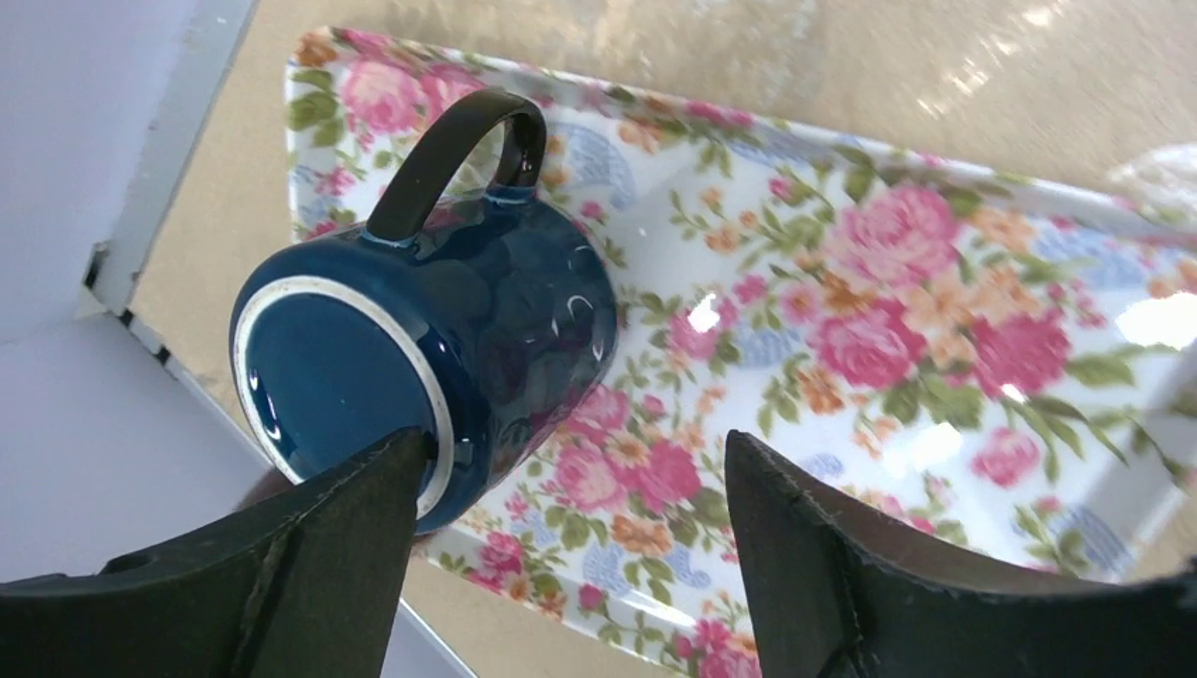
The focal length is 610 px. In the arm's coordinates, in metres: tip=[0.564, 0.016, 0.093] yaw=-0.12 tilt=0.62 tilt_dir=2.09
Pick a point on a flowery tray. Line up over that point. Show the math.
Flowery tray: pixel (904, 284)
Where the gripper would land: (663, 349)
Gap right in the image ≈ 0.072 m
Gap up in the image ≈ 0.031 m
Image right, in the arm's axes = (cos(yaw), sin(yaw)) = (cos(-0.12), sin(-0.12)) = (0.993, -0.120)
Image up, in the arm's axes = (-sin(yaw), cos(yaw)) = (0.120, 0.993)
Move = gap right × image right + gap up × image up = 0.072 × (0.993, -0.120) + 0.031 × (0.120, 0.993) = (0.075, 0.022) m
Target = tip + move = (0.564, 0.016) + (0.075, 0.022) = (0.639, 0.038) m
Distance to move = √(0.075² + 0.022²) = 0.078 m
Lined up before moving (within 0.02 m)? 0.078 ≥ 0.02, so no
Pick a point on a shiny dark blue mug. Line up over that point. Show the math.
Shiny dark blue mug: pixel (466, 326)
Where the gripper would land: (663, 349)
Gap right in the image ≈ -0.027 m
Gap up in the image ≈ 0.028 m
Image right, in the arm's axes = (cos(yaw), sin(yaw)) = (cos(-0.12), sin(-0.12)) = (0.993, -0.120)
Image up, in the arm's axes = (-sin(yaw), cos(yaw)) = (0.120, 0.993)
Move = gap right × image right + gap up × image up = -0.027 × (0.993, -0.120) + 0.028 × (0.120, 0.993) = (-0.023, 0.031) m
Target = tip + move = (0.564, 0.016) + (-0.023, 0.031) = (0.541, 0.047) m
Distance to move = √((-0.023)² + 0.031²) = 0.039 m
Lined up before moving (within 0.02 m)? 0.039 ≥ 0.02, so no
